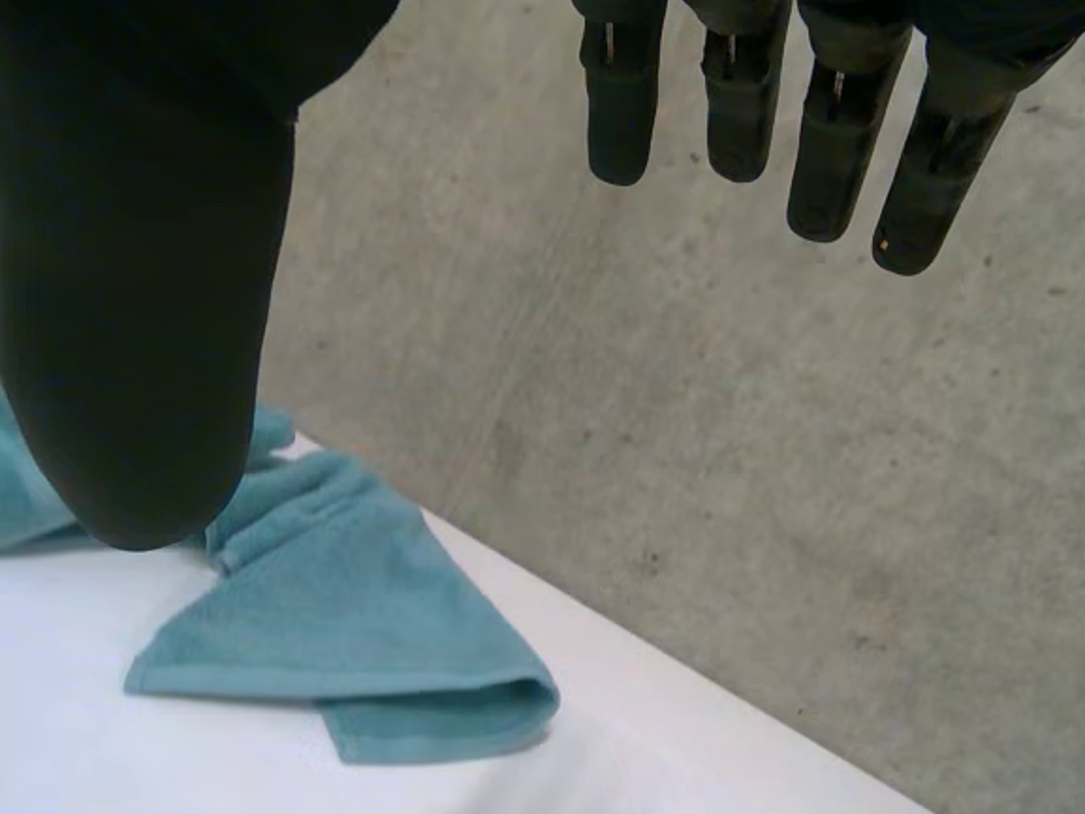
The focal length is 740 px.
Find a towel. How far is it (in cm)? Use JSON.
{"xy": [339, 608], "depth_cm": 48.3}
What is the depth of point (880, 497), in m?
0.65
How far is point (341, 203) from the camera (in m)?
0.78
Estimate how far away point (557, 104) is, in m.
0.70
